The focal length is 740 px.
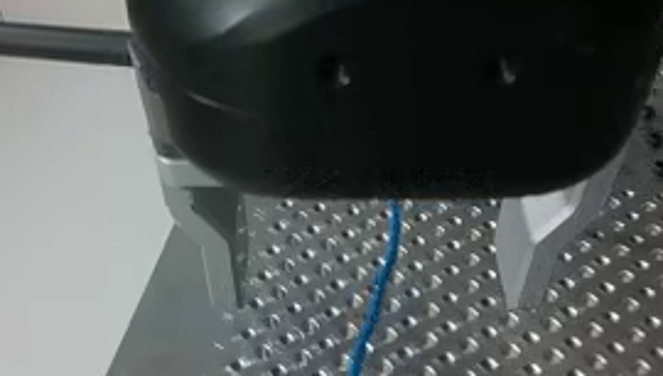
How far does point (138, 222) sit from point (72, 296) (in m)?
0.210

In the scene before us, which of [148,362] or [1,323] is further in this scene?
[1,323]

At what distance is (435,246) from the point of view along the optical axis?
41.9cm

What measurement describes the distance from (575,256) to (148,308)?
23.3 cm

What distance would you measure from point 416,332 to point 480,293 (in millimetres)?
45

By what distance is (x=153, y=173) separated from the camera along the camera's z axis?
61.61 inches

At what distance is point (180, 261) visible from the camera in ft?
1.350

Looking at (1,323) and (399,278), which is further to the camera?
(1,323)

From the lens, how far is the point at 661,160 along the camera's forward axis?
47.1 cm

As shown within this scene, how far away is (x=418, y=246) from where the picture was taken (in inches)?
16.50

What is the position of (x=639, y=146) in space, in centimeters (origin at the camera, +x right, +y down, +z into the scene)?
(19.8, -2.6, 48.8)

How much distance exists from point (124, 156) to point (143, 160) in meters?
0.049

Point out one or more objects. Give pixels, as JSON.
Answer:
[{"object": "blue cable", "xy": [374, 301]}]

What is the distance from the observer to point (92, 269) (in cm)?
135.4

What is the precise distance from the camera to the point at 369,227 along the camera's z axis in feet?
1.425

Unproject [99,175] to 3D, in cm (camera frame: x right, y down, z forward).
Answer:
(-48.6, -2.5, 156.2)

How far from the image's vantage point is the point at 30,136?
1661 millimetres

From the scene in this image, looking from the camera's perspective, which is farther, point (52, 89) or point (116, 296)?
point (52, 89)
